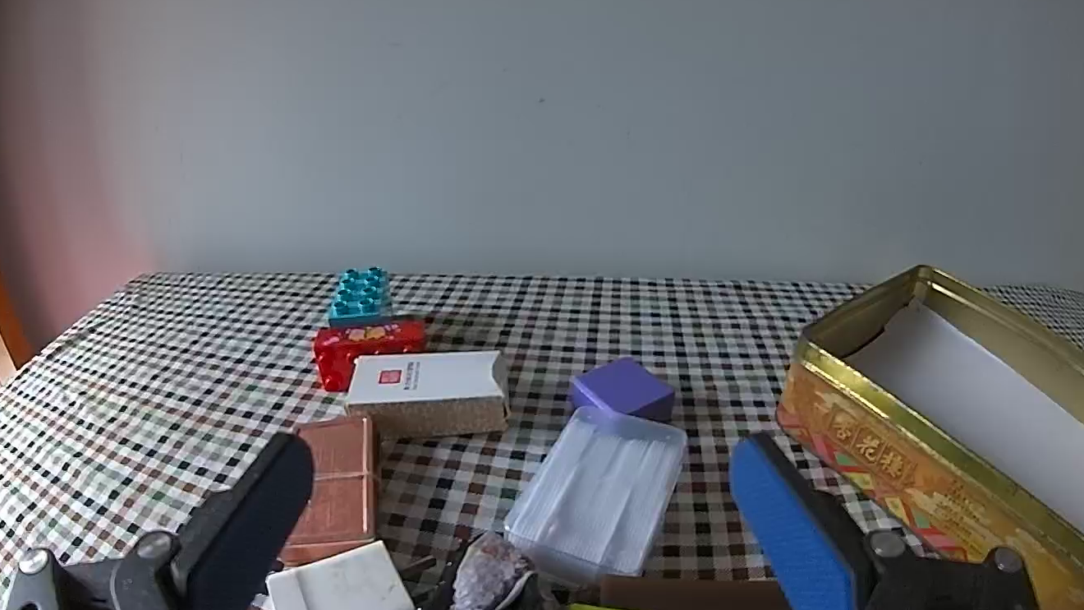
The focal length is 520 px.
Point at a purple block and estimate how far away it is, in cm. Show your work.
Position in the image: (625, 390)
Opposite edges: (575, 378), (675, 395)
Span in pixels = sqrt((675 - 575)^2 + (395 - 378)^2) = 101 px
True span ≈ 5.8 cm
Depth = focal length * true span / span in pixels = 520 * 5.8 / 101 = 29.9 cm
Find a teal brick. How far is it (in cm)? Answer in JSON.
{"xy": [362, 296], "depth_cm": 36.9}
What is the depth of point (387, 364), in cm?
30.4
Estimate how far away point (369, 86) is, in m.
0.44
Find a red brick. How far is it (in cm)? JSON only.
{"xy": [362, 348], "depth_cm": 32.5}
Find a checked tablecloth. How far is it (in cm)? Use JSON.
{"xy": [126, 390], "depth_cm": 32.7}
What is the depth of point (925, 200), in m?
0.41
